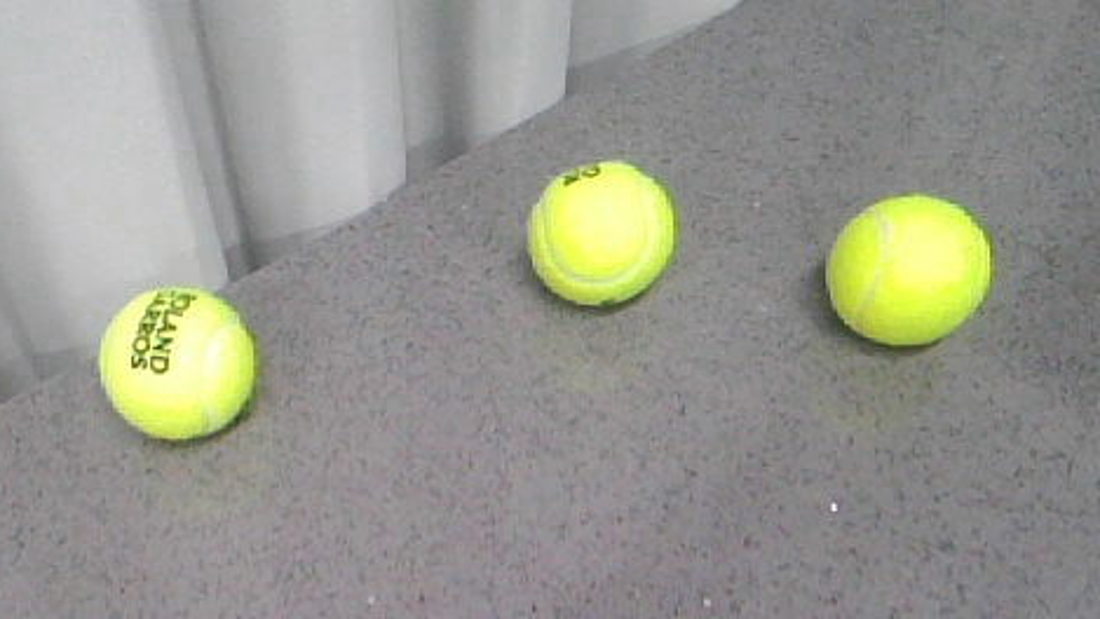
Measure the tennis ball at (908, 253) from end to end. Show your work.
True size: about 6.5 cm
Edge pixels: (908, 195), (908, 345)
Size in the image = 345 - 195 = 150 px
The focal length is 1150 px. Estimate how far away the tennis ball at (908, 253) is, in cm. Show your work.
Depth = focal length * true size / size in the image = 1150 * 6.5 / 150 = 49.8 cm
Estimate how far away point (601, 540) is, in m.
0.486
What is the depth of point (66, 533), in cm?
51.4
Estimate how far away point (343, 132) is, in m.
0.599
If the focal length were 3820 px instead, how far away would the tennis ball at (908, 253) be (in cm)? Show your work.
Depth = focal length * true size / size in the image = 3820 * 6.5 / 150 = 165.5 cm
